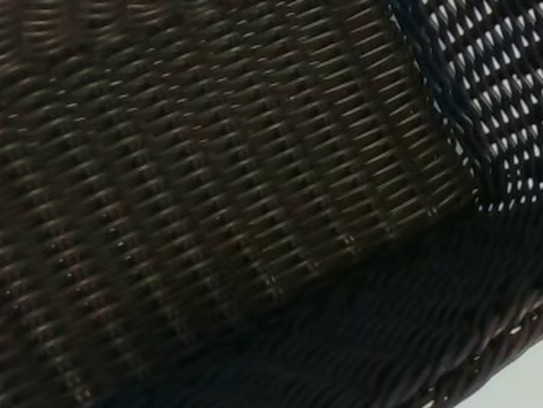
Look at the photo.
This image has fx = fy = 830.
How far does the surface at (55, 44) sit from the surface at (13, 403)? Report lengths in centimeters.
13.2 centimeters
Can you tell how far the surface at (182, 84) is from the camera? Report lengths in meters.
0.351 meters
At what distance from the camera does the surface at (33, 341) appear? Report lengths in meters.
0.312 meters
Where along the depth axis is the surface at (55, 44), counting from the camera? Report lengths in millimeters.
332 millimeters
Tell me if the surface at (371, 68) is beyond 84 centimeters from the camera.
no
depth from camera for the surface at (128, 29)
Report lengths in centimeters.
34.4 centimeters
